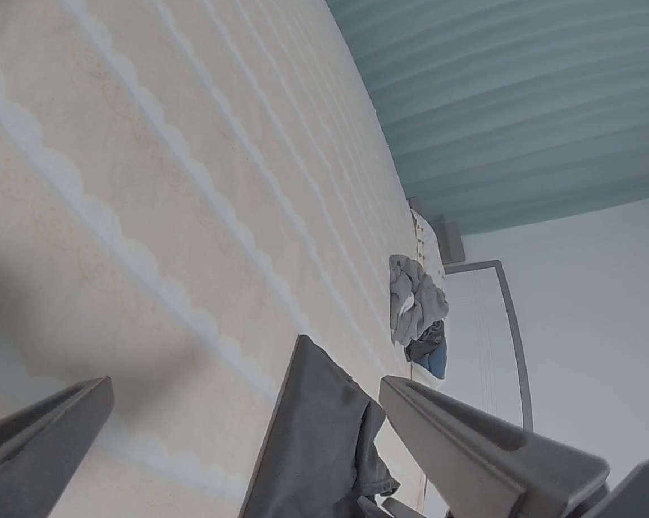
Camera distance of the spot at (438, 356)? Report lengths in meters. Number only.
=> 0.849
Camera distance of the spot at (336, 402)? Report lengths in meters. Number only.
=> 0.294
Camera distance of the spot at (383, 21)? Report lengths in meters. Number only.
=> 1.128
